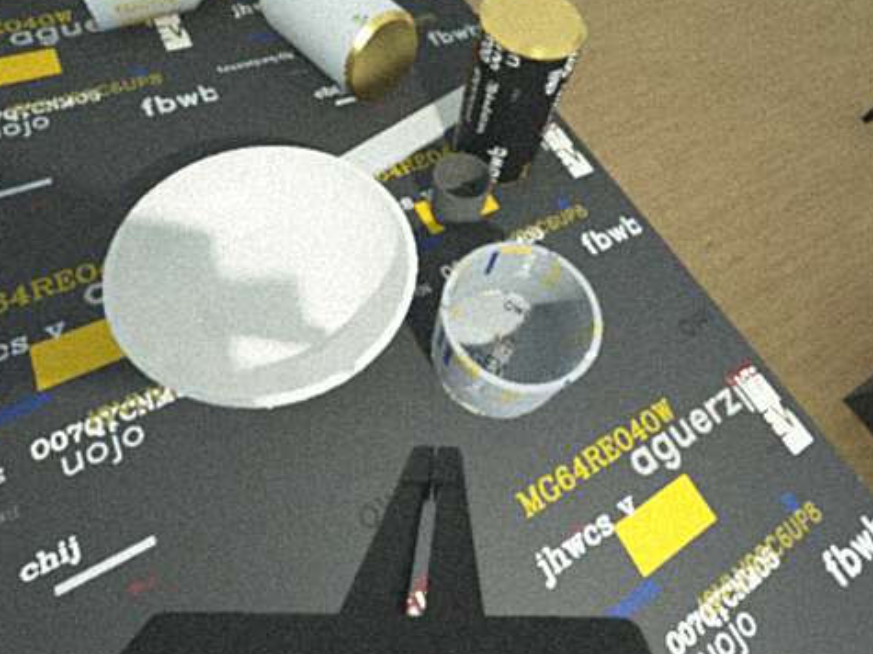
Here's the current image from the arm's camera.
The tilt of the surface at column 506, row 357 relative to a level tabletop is 0°.
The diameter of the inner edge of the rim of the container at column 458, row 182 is 3.9 centimetres.
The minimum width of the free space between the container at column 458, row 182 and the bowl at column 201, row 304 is 3.6 centimetres.
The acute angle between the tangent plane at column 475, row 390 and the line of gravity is 1°.
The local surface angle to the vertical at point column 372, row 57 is 0°.
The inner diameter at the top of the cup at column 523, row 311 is 8.1 centimetres.
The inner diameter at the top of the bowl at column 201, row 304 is 15.8 centimetres.
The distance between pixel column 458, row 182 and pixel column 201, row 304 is 19.4 centimetres.
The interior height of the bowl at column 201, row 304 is 3.8 centimetres.
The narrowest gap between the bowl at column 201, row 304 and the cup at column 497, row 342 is 1.7 centimetres.
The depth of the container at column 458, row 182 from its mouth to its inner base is 3.0 centimetres.
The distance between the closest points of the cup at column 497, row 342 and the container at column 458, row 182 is 5.0 centimetres.
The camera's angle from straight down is 23°.
